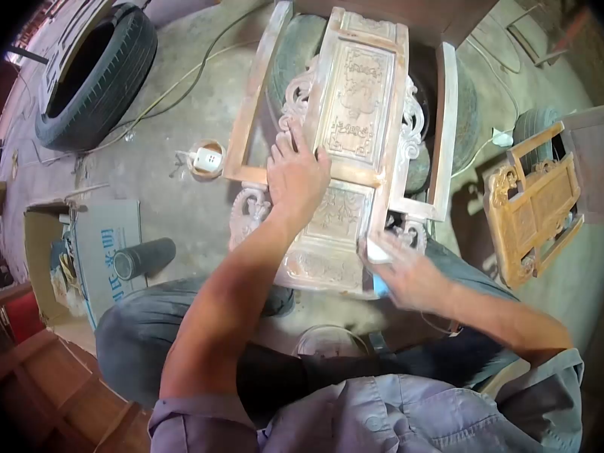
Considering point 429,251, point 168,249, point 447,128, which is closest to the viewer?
point 447,128

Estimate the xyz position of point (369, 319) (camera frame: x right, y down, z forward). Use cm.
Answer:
(19.7, 27.3, 62.6)

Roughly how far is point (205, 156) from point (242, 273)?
41.5cm

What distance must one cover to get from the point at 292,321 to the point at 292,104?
54.3cm

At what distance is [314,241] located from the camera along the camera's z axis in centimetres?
39.6

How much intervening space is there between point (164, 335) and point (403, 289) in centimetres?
34.5

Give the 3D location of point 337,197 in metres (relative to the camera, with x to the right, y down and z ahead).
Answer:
(0.061, -0.050, 0.394)

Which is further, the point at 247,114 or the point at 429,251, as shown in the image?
the point at 429,251

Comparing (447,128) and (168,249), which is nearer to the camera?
(447,128)

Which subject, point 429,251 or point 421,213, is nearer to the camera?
point 421,213

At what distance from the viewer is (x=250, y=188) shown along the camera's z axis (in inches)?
15.41

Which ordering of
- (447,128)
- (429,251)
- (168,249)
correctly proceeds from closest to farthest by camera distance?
(447,128)
(429,251)
(168,249)

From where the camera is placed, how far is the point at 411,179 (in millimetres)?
417

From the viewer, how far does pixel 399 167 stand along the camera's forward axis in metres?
0.380

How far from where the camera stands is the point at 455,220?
24.21 inches

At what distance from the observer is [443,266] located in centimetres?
44.8

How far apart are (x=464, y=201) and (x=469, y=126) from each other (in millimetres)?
288

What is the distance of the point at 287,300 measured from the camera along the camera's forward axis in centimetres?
51.5

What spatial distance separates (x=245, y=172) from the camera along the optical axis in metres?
0.393

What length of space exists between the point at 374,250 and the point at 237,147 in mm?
293

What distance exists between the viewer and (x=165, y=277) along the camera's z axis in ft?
1.914

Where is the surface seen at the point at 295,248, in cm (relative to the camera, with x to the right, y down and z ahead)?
(-1.2, 3.8, 39.9)

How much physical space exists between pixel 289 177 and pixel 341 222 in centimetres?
11.9
